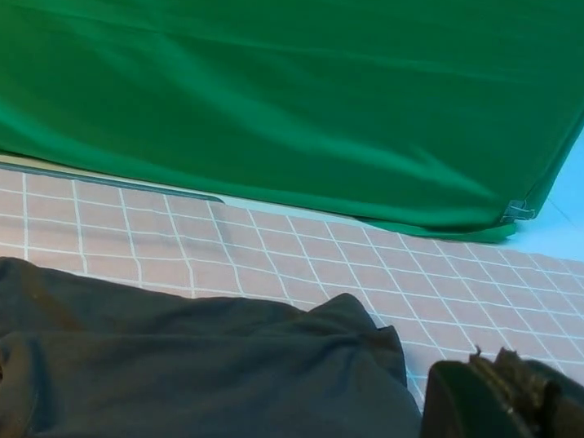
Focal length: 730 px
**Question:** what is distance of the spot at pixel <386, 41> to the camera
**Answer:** 30.5 in

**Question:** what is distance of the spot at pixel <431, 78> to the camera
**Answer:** 32.2 in

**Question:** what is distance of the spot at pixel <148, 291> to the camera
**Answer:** 24.2 in

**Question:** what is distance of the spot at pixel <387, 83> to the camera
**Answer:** 31.6 in

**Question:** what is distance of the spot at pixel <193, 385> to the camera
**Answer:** 19.9 in

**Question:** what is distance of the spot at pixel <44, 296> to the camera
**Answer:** 21.6 in

